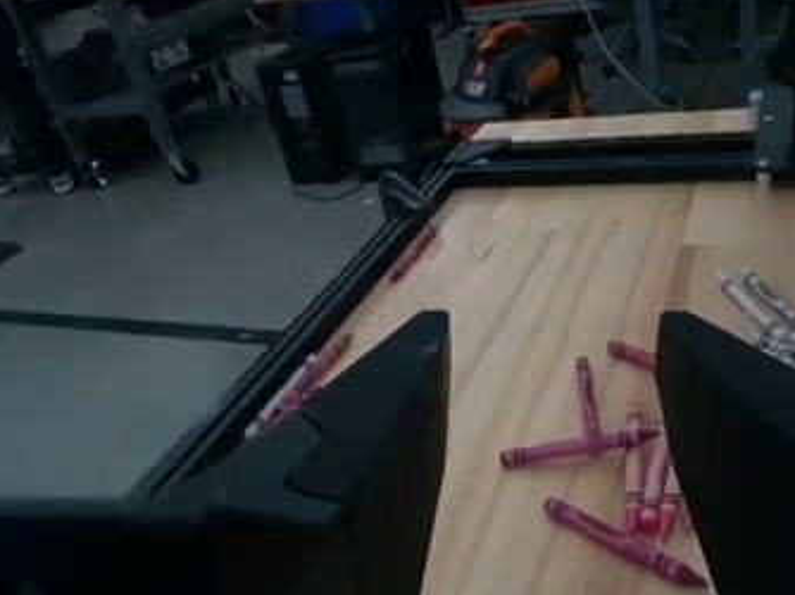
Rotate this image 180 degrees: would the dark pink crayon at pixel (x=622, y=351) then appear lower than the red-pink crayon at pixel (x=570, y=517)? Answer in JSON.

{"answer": "yes"}

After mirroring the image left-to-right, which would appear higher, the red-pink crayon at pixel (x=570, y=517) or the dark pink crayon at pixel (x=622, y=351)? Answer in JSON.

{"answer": "the dark pink crayon"}

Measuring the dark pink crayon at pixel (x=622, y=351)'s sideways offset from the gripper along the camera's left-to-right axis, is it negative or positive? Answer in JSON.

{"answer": "positive"}

